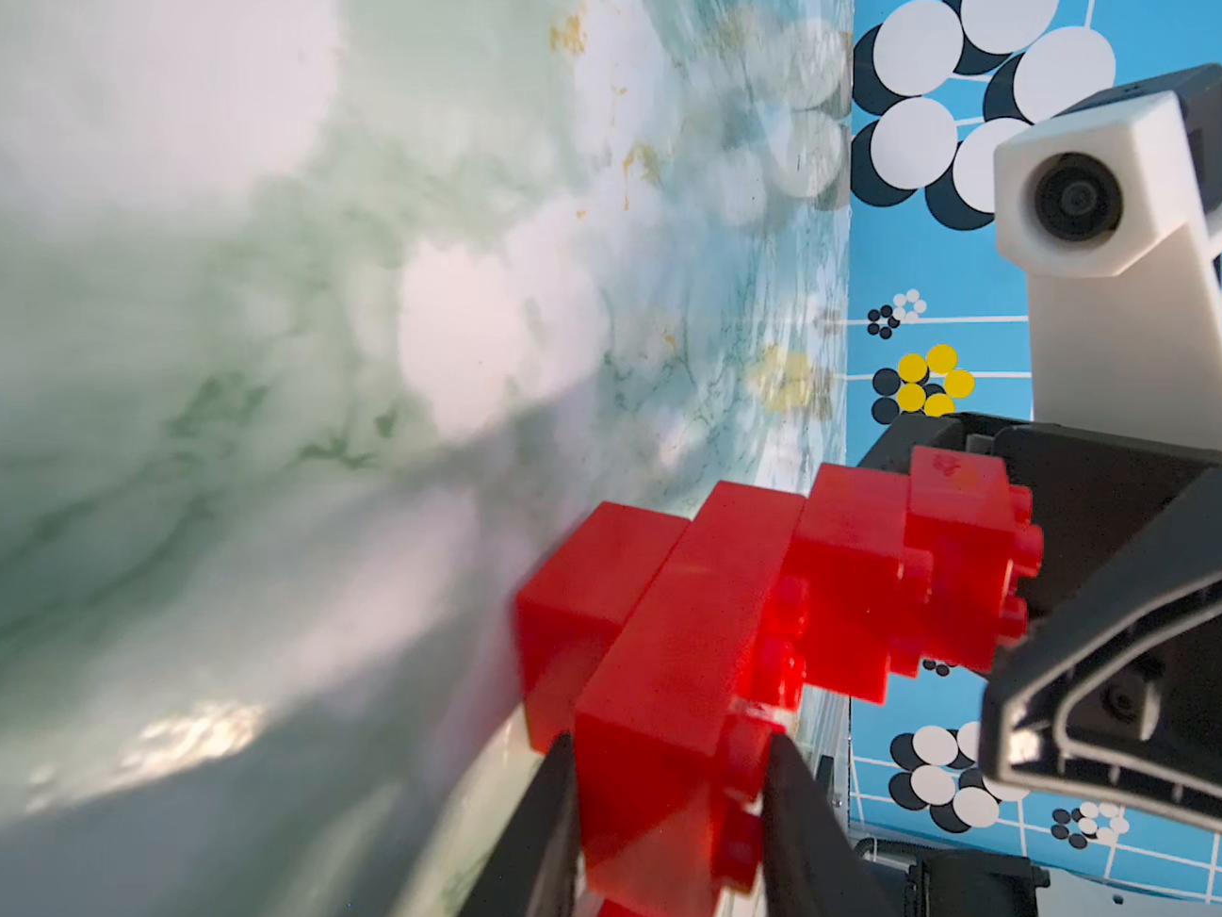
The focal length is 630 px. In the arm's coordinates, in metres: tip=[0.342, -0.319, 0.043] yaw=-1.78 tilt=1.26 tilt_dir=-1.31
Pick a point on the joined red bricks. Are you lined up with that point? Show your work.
Joined red bricks: at (714, 623)
Spot straight below the gripper: (500, 736)
Gap right in the image: about 0.006 m
Gap up in the image: about 0.020 m
Image right, in the arm's axes = (cos(yaw), sin(yaw)) = (cos(-1.78), sin(-1.78)) = (-0.208, -0.978)
Image up, in the arm's axes = (-sin(yaw), cos(yaw)) = (0.978, -0.208)
Move = gap right * image right + gap up * image up = 0.006 * (-0.208, -0.978) + 0.020 * (0.978, -0.208) = (0.018, -0.010) m
Goal = tip + move = (0.342, -0.319) + (0.018, -0.010) = (0.360, -0.329) m
Length of the move = sqrt(0.018^2 + (-0.010)^2) = 0.021 m
Lined up (within 0.02 m)? 0.021 >= 0.02, so no
